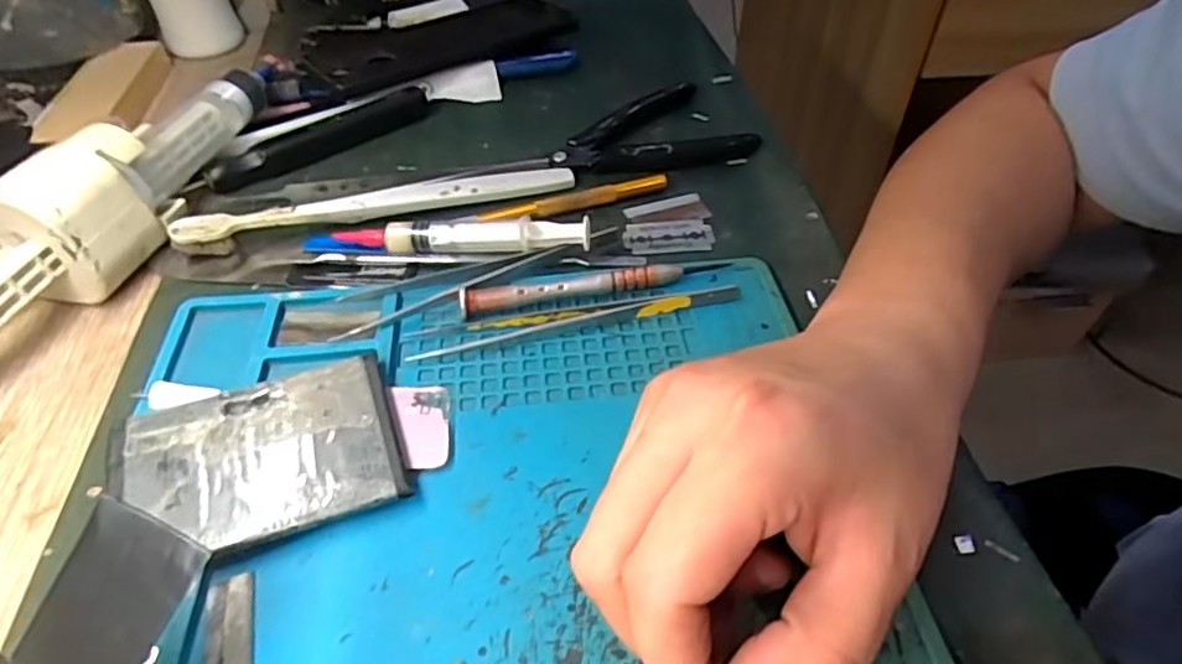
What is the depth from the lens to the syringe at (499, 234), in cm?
30.4
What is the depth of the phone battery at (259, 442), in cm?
23.0
